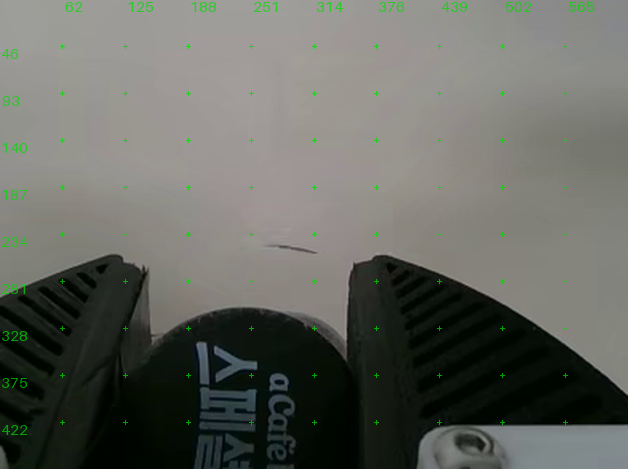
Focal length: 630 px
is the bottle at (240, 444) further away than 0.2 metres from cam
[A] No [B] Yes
[A]

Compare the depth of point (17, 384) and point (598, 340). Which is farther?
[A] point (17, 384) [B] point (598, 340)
[B]

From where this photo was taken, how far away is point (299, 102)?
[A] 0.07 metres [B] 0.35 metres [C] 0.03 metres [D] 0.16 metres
[B]

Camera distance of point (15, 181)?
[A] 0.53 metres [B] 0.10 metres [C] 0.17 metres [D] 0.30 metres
[D]

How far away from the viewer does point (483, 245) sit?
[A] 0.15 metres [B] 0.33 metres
[B]

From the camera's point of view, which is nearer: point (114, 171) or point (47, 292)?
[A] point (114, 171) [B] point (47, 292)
[B]

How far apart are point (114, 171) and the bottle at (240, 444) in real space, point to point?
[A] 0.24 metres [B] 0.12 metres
[A]

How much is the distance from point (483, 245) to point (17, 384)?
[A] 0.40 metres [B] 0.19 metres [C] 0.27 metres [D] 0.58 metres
[C]

